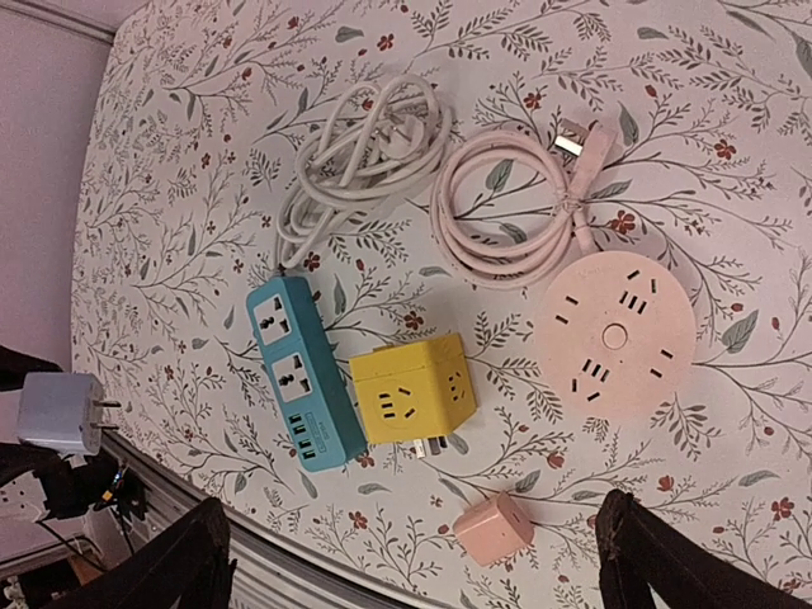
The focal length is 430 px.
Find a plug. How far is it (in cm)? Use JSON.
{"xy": [64, 405], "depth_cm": 16.8}
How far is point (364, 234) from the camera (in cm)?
33.6
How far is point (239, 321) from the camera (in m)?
0.400
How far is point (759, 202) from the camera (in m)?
0.211
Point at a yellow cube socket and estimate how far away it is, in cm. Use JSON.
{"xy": [412, 387], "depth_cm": 25.5}
